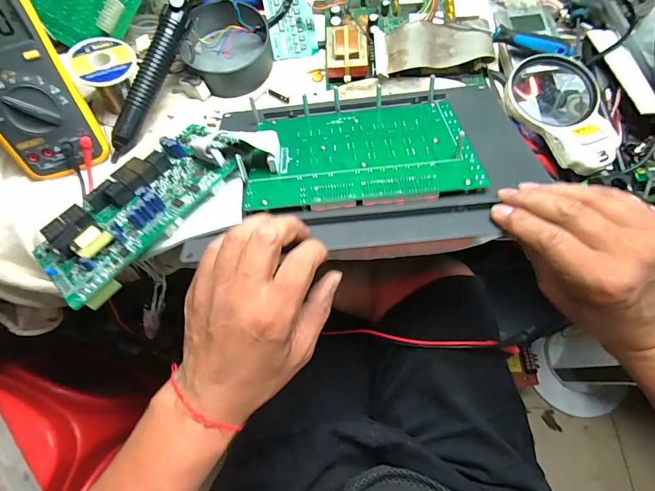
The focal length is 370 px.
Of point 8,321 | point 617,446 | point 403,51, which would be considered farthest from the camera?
point 617,446

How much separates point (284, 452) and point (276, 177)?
30.0 centimetres

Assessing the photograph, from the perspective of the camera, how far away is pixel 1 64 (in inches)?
12.42

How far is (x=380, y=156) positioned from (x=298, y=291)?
16.5 centimetres

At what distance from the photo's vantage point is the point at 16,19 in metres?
0.310

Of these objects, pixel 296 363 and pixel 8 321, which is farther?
pixel 8 321

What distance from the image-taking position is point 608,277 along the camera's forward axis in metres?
0.229

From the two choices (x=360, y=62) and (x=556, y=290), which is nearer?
(x=556, y=290)

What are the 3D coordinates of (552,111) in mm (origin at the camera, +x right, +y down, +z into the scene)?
(255, -151, 415)

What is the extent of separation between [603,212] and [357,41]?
31.0 centimetres

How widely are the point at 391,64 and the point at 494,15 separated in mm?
160

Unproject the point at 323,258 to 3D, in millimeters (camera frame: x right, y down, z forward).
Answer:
(-2, 9, 251)

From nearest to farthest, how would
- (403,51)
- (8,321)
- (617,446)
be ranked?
(403,51) < (8,321) < (617,446)

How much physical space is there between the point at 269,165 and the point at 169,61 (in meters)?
0.186

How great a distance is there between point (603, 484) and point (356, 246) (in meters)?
1.002

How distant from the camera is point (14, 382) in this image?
536 mm

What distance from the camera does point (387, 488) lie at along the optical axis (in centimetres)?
35.6

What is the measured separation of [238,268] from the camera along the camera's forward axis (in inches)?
9.24

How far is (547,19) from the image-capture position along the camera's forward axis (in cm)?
43.8

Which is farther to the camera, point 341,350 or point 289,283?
point 341,350

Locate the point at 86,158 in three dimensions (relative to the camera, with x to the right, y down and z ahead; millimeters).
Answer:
(-244, -88, 372)

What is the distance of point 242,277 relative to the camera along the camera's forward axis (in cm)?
23.3

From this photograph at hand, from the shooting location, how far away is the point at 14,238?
14.35 inches
